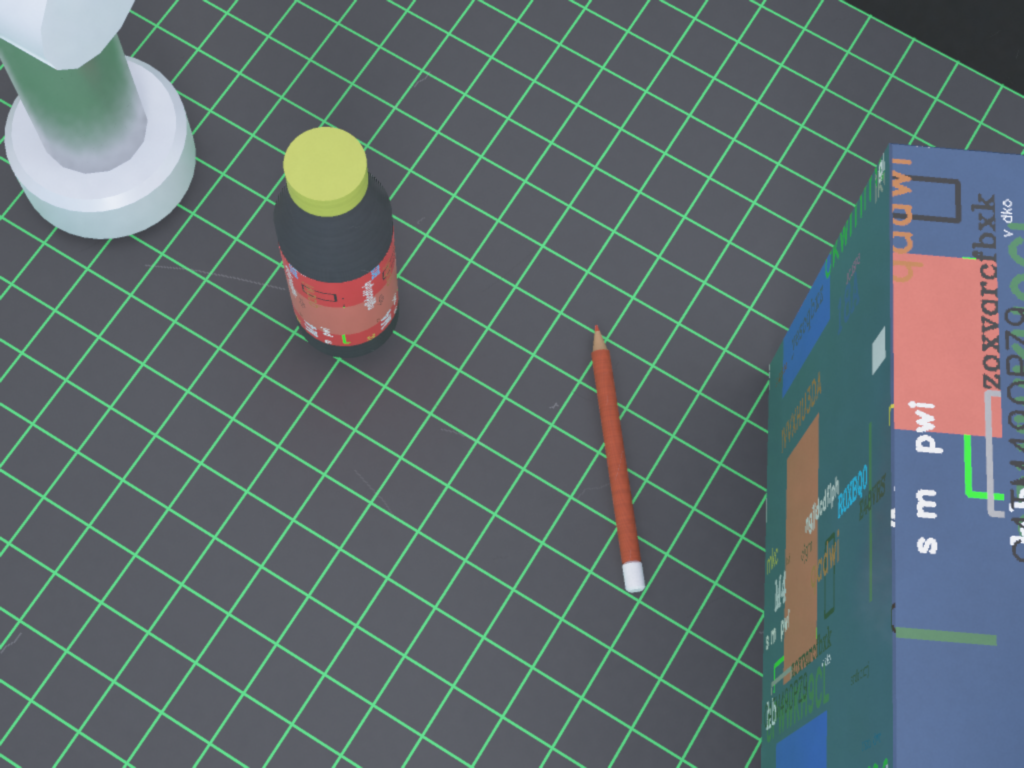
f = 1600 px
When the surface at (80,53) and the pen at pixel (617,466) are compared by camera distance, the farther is the pen at pixel (617,466).
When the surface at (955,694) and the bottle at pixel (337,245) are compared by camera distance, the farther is the bottle at pixel (337,245).
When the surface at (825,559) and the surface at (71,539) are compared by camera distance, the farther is the surface at (71,539).
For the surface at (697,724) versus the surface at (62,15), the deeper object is the surface at (697,724).
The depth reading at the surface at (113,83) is 64.3 centimeters.
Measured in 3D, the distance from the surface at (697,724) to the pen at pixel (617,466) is 11.2 centimeters.
